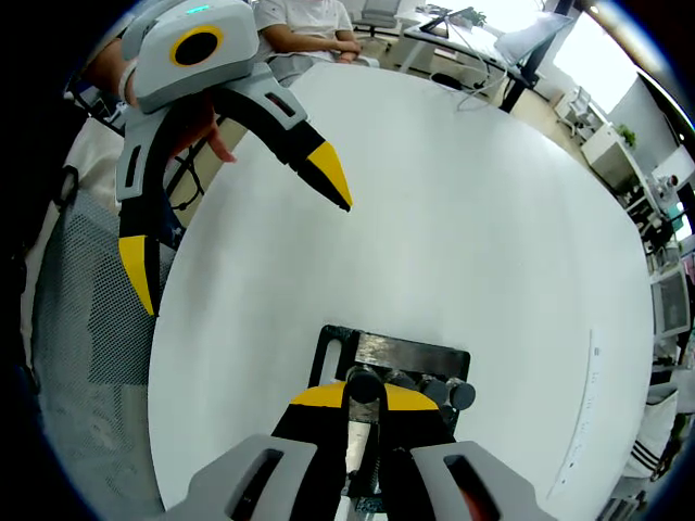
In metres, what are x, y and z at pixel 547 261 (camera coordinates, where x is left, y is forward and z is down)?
(-0.252, 0.230, -0.018)

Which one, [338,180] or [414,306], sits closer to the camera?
[338,180]

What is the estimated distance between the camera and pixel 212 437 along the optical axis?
145 millimetres

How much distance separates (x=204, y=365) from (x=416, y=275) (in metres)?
0.216

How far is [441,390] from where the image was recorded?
0.122 metres

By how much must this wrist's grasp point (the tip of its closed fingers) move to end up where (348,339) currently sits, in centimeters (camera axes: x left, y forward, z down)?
(1.3, 5.4, -1.0)

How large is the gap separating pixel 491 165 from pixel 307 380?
35.4cm

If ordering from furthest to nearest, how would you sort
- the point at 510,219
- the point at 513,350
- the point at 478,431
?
the point at 510,219 > the point at 513,350 > the point at 478,431

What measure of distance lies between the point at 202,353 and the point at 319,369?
11.4 cm

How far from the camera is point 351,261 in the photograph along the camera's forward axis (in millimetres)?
206

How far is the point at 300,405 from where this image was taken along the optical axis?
76 millimetres

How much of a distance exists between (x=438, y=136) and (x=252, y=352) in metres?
0.350

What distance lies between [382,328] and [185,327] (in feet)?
0.624

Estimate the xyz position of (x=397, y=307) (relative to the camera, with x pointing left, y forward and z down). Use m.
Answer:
(-0.034, 0.197, 0.029)

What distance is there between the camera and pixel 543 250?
234mm

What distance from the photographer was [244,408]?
0.524ft

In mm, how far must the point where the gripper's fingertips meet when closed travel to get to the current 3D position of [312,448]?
78

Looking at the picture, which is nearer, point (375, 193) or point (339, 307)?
point (339, 307)

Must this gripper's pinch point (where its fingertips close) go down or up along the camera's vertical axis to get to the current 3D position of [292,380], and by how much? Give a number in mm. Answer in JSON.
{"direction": "down", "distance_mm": 26}

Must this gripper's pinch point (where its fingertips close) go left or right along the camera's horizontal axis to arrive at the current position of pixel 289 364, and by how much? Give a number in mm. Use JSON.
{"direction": "left", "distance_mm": 62}

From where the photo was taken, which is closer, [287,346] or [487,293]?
[287,346]

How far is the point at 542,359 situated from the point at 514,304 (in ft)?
0.272

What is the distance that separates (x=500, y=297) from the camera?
20.9cm

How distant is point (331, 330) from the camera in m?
0.182

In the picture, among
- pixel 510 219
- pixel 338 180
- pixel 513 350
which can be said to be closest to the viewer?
pixel 338 180

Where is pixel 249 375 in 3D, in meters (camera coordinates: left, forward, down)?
(0.094, 0.169, 0.087)

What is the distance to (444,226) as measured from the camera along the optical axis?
22.6cm
